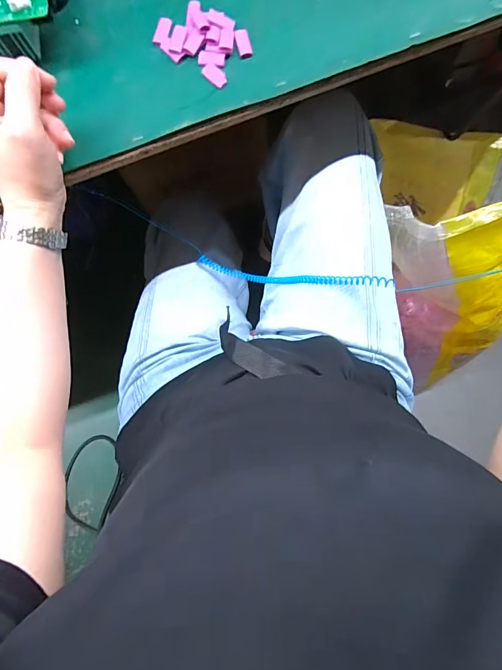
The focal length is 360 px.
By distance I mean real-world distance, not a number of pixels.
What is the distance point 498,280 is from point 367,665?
571 millimetres

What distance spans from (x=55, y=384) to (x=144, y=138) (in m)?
0.24

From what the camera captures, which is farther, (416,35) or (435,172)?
(435,172)

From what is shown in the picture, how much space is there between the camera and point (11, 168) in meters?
0.27

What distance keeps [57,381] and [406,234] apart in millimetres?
492

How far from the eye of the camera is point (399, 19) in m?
0.34

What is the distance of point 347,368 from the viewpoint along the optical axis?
383 mm

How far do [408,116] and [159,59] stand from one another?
1.11 m

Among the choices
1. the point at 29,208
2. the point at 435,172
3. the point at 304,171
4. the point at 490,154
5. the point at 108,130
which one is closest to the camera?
the point at 29,208

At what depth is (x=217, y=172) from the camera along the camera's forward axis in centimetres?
88.5

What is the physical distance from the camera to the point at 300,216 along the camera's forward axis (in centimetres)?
49.2

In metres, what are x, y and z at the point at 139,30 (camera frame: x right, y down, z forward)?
(-0.107, -0.292, 0.351)

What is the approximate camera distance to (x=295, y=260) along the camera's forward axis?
50.9cm

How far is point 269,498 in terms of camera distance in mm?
177

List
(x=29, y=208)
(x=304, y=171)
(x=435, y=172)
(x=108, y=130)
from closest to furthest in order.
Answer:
(x=29, y=208) → (x=108, y=130) → (x=304, y=171) → (x=435, y=172)

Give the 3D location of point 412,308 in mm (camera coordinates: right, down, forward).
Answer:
(342, -55, 770)

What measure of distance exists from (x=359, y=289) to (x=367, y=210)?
10.0cm

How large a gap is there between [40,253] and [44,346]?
7.9 cm

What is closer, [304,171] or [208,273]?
[304,171]

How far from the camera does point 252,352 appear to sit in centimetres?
36.7

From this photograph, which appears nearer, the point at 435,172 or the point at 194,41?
the point at 194,41

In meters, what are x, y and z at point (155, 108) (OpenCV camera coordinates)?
(-0.090, -0.212, 0.342)

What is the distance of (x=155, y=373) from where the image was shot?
47.2 cm
